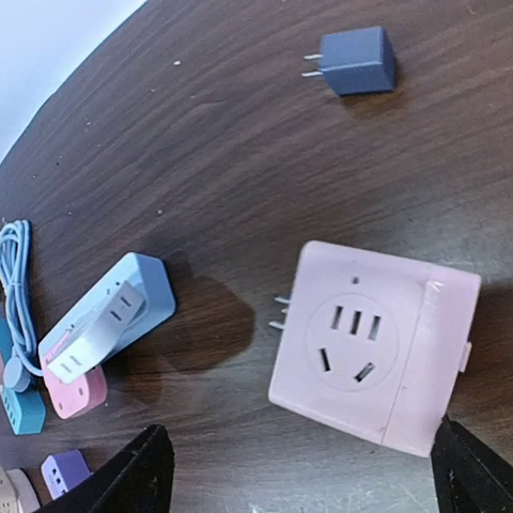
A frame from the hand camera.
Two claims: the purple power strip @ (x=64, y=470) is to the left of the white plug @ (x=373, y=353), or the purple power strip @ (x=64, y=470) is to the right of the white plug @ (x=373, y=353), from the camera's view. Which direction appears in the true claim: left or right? Left.
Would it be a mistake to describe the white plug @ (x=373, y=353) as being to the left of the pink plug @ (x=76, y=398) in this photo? Yes.
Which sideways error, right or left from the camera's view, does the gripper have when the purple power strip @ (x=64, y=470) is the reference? Right.
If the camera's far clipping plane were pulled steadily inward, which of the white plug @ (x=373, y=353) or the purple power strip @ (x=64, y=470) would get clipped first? The purple power strip.
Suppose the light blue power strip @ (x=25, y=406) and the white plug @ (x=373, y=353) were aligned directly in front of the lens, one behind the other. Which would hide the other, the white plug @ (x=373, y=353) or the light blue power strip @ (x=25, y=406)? The white plug.
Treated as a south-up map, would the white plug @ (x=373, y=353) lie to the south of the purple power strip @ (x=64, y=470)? Yes.
